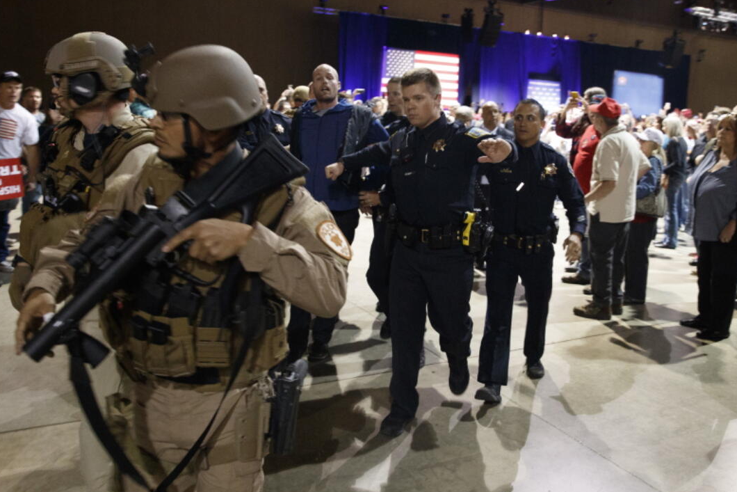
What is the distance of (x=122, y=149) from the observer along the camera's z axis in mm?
2097

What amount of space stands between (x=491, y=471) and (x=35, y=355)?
86.3 inches

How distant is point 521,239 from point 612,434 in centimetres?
117

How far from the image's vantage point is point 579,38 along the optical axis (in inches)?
751

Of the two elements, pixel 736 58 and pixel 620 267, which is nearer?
pixel 620 267

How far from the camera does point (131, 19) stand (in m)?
12.8

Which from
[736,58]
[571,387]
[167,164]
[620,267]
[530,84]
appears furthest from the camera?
[736,58]

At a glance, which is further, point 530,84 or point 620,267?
point 530,84

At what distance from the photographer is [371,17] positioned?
15.0 metres

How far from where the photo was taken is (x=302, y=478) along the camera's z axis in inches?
110

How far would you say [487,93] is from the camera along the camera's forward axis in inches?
683

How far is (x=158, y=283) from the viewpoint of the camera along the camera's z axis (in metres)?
1.58

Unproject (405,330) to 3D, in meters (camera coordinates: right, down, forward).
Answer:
(0.19, 0.43, 3.23)

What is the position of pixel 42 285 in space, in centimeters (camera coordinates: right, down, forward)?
(-80, 10, 151)

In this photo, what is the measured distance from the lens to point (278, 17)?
14320mm

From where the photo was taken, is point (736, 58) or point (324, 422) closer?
point (324, 422)

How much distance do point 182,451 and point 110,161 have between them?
1012 millimetres

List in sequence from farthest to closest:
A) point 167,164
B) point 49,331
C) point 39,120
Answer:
point 39,120 > point 167,164 > point 49,331

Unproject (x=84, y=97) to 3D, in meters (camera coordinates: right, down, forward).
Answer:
(-0.99, -0.52, 2.15)

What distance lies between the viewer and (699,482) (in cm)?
292

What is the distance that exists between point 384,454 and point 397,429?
20 centimetres

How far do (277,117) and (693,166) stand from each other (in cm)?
744

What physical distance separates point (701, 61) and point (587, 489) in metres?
22.9
